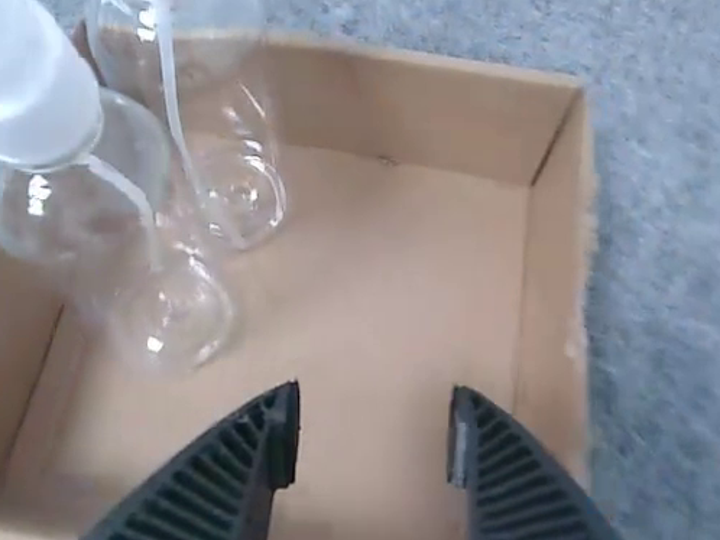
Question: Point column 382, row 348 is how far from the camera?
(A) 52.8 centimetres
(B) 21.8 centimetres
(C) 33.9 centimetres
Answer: B

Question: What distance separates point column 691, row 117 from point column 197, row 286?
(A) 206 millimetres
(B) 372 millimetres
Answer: A

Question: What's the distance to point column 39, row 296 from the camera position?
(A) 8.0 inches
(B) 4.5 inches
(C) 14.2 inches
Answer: A

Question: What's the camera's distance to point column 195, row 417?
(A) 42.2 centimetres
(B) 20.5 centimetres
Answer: B

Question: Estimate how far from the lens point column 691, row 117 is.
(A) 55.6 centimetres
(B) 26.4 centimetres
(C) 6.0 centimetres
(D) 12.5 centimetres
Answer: B

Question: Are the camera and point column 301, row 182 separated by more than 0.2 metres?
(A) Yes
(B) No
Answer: A

